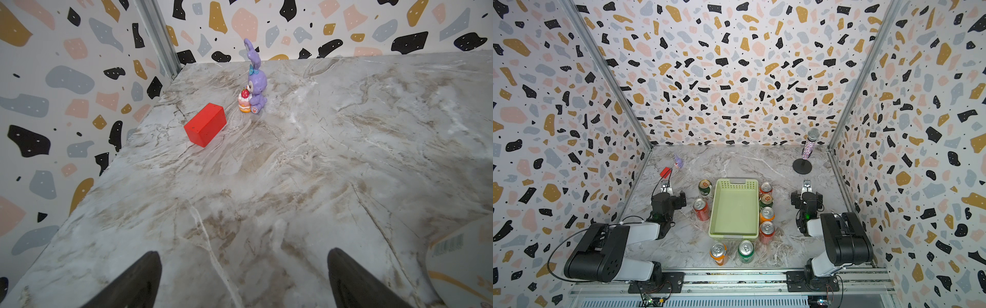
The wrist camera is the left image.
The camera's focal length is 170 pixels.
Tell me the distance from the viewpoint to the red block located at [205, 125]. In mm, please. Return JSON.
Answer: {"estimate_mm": 233}
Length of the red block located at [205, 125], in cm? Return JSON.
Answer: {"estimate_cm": 6.4}
